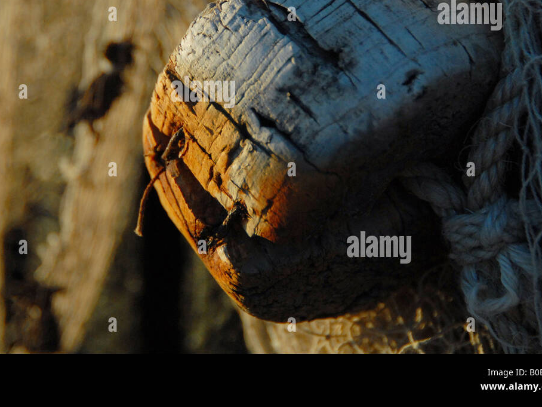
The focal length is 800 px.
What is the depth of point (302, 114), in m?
0.205
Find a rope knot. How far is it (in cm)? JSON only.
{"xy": [483, 232], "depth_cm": 21.0}
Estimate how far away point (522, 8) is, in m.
0.213
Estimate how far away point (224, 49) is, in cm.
21.7
